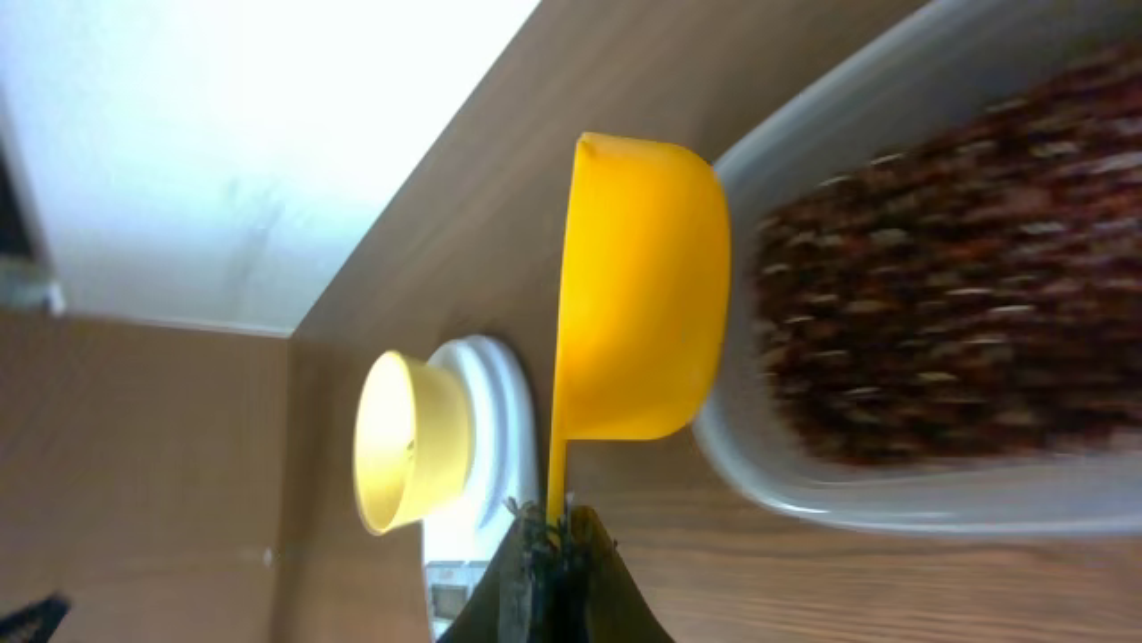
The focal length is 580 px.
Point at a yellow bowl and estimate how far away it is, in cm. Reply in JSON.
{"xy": [414, 420], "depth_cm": 34.9}
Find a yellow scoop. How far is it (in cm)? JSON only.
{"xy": [645, 288], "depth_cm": 9.6}
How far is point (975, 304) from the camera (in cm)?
15.2
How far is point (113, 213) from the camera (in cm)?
71.8
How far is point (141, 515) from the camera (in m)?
0.939
